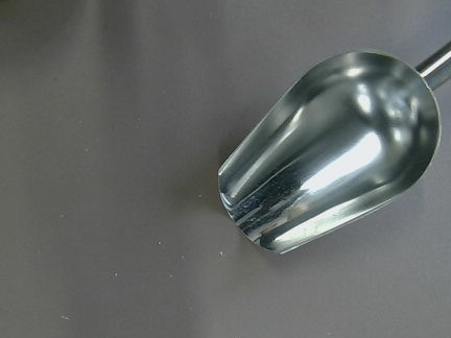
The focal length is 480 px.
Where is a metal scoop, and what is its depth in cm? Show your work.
Position in the image: (350, 138)
Edges: (351, 52), (437, 144)
Span in pixels = √((437 − 351)² + (144 − 52)²) = 126 px
Actual span ≈ 7.7 cm
Distance = focal length × actual span ÷ span in pixels = 480 × 7.7 ÷ 126 = 29.3 cm
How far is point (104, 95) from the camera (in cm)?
33.8
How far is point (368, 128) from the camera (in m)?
0.305
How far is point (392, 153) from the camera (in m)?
0.304
